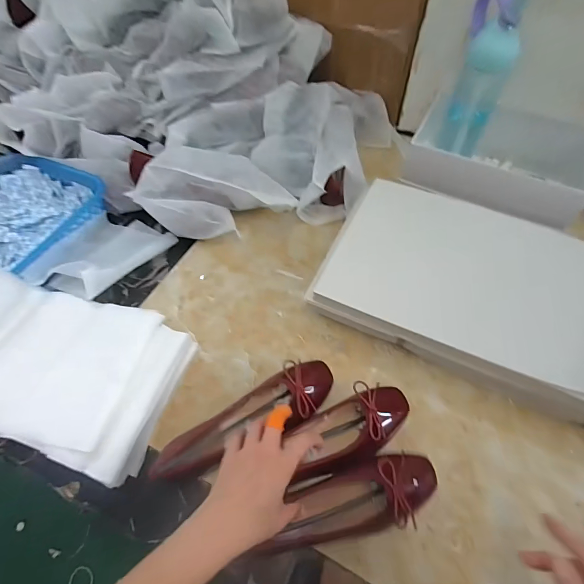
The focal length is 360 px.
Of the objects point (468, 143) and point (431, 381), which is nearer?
point (431, 381)

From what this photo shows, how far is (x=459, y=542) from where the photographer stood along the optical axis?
408 millimetres

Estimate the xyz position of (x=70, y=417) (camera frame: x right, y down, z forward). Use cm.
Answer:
(-29.0, 16.5, 48.0)

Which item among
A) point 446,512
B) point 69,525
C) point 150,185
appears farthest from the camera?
point 69,525

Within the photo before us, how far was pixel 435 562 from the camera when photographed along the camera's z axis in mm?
402

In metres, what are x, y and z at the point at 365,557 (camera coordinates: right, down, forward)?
(0.087, 0.308, 0.411)

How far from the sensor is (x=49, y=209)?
72.7 cm

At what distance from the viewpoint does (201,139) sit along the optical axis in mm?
700

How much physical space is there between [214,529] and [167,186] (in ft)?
1.672

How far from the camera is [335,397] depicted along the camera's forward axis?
49.8 centimetres

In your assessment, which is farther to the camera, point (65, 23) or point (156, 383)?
point (65, 23)

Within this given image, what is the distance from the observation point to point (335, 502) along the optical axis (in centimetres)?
40.3

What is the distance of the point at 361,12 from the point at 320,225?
1.413 feet

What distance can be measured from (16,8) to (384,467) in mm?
1077

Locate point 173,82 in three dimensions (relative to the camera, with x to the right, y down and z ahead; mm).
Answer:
(-217, -385, 662)

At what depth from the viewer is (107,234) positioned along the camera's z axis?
27.56 inches

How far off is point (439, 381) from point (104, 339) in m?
0.494

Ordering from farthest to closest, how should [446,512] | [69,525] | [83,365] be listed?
[69,525] > [83,365] > [446,512]

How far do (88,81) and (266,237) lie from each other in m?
0.512

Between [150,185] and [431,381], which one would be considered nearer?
[431,381]

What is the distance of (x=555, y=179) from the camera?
0.699 m

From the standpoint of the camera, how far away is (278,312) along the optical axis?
579mm

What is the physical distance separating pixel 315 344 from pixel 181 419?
0.709 ft
